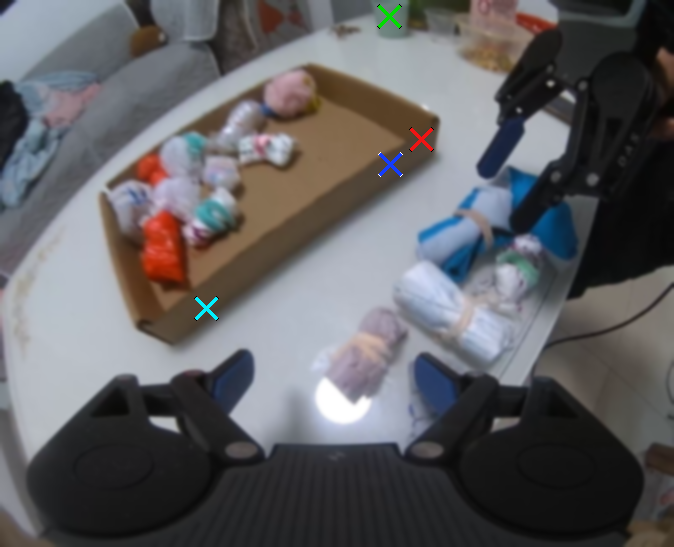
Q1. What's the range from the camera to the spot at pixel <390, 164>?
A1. 24.3 centimetres

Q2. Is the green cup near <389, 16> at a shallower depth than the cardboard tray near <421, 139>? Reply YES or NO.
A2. NO

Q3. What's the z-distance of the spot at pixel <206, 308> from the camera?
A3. 21.5 centimetres

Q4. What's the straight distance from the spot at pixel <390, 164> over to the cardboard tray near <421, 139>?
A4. 4.0 centimetres

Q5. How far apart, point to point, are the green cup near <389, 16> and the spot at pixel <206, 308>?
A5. 57.5 centimetres

